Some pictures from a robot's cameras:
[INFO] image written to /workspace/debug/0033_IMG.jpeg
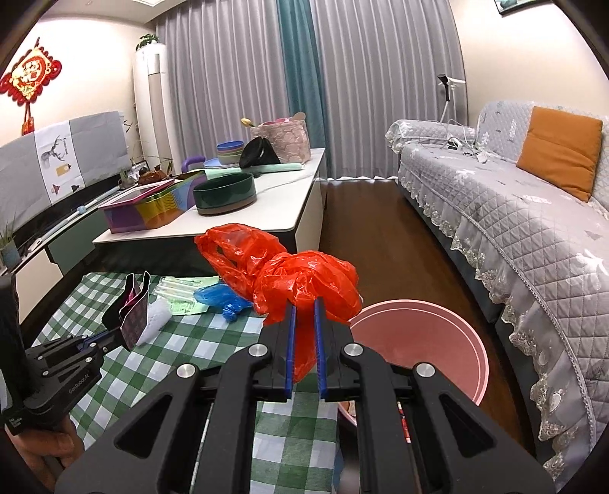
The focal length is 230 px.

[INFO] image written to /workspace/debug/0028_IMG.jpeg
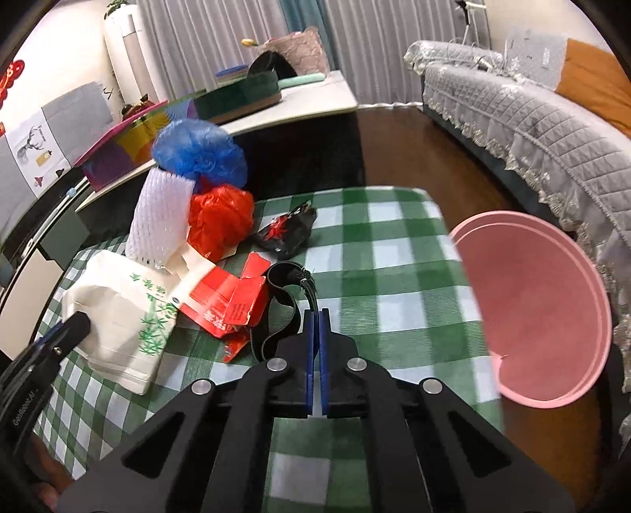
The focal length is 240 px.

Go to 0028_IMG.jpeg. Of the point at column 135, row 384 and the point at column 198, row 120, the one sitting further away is the point at column 198, row 120.
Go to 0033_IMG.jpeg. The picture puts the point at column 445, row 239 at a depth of 0.851 metres.
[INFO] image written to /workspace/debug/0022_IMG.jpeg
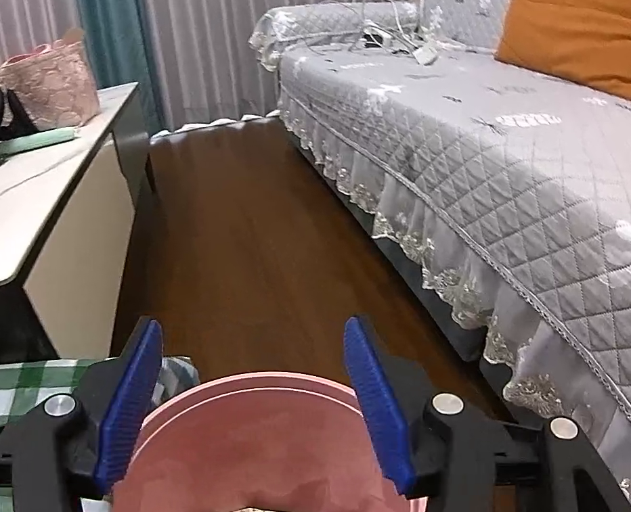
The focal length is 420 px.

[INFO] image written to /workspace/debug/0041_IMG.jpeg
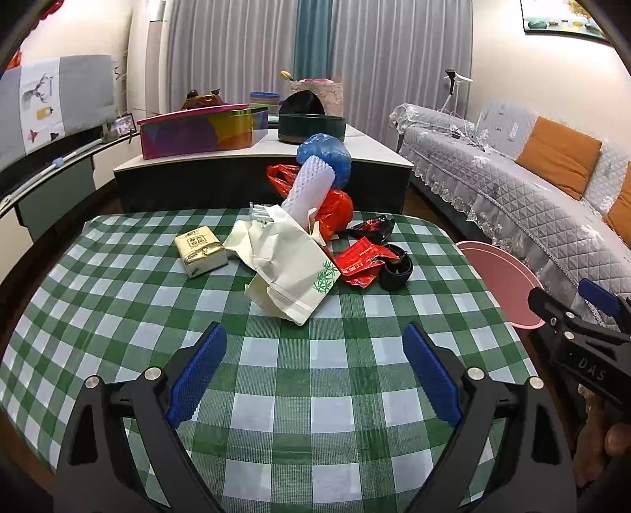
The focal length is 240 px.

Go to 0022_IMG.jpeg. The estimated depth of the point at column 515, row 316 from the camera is 0.475 metres.
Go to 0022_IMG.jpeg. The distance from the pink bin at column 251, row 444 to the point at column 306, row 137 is 1.068 metres.
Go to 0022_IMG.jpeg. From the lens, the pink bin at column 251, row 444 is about 0.397 metres away.
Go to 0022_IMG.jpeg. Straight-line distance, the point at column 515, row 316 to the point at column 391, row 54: 0.993 metres.
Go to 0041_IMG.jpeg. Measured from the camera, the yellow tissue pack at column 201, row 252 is 0.269 metres away.
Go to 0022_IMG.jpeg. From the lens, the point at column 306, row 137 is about 1.297 metres away.
